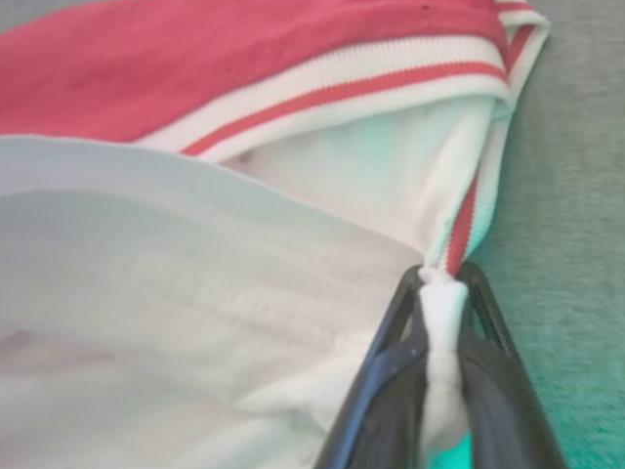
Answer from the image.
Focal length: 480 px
Q: Need depth of the spot at pixel 187,74 from the camera. (in centimetres)
A: 13.7 cm
Q: Straight-line distance, the spot at pixel 187,74 to the spot at pixel 338,269? (in centimetres)
A: 6.8 cm
Q: i need the depth for the spot at pixel 511,41
(in centimetres)
A: 10.9 cm
Q: How far does the spot at pixel 606,286 sit from the spot at pixel 377,118? (in centimetres)
A: 6.3 cm
